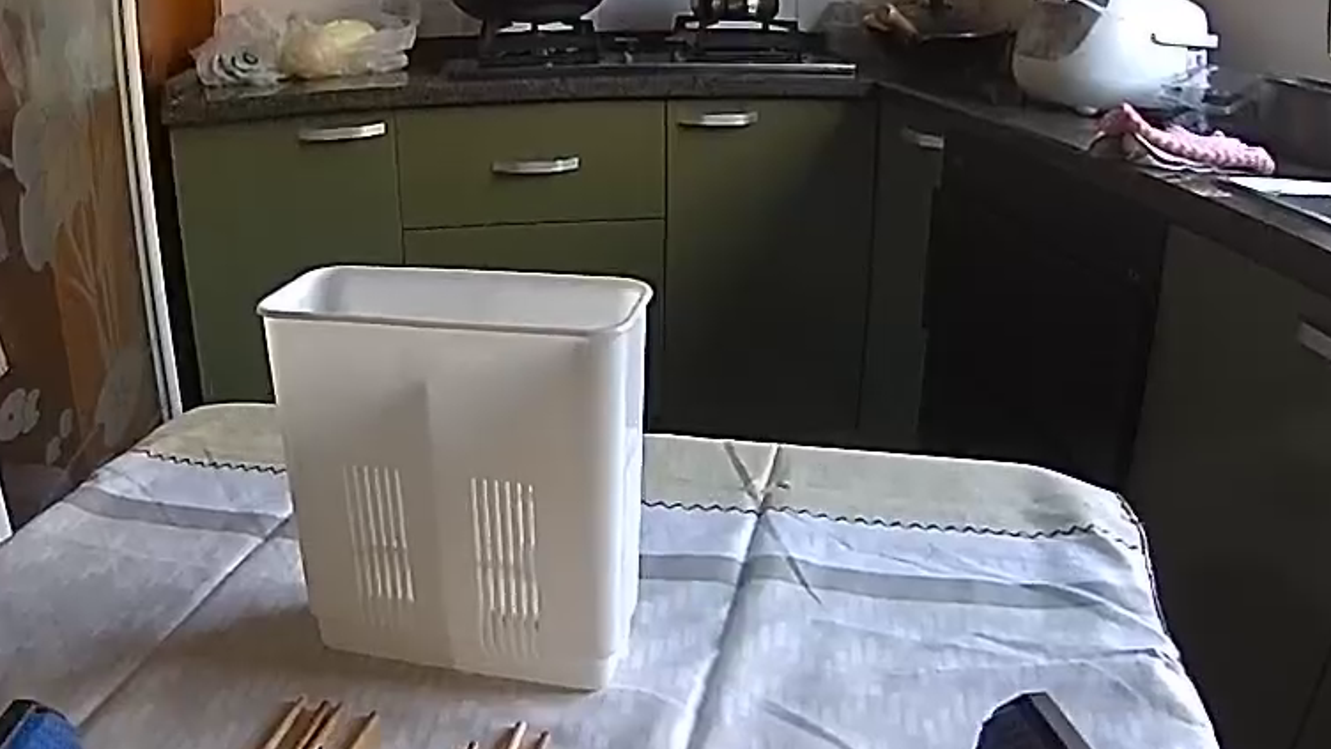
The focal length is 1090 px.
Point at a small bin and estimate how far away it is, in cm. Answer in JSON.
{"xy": [457, 409], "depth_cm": 39.2}
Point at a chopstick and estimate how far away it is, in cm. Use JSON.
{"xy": [301, 721], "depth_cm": 41.9}
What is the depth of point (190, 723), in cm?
42.1
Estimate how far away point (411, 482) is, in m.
0.413
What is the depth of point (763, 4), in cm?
199.8
